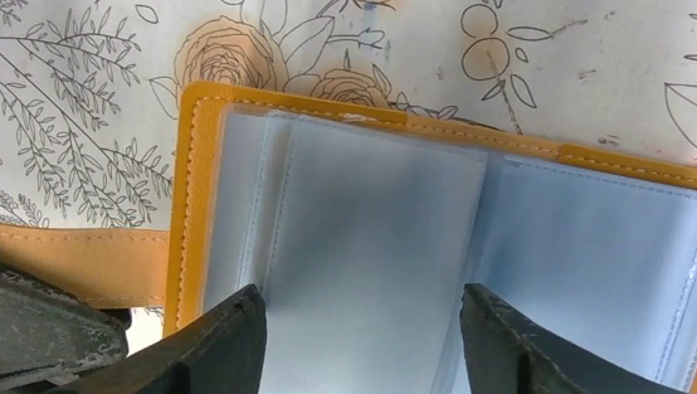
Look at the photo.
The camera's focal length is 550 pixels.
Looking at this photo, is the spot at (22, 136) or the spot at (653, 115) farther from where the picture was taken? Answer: the spot at (22, 136)
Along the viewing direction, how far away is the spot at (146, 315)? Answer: about 200 millimetres
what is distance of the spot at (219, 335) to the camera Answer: about 103 millimetres
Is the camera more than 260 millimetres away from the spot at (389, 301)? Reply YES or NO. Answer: NO
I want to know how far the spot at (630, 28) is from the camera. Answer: about 136 millimetres
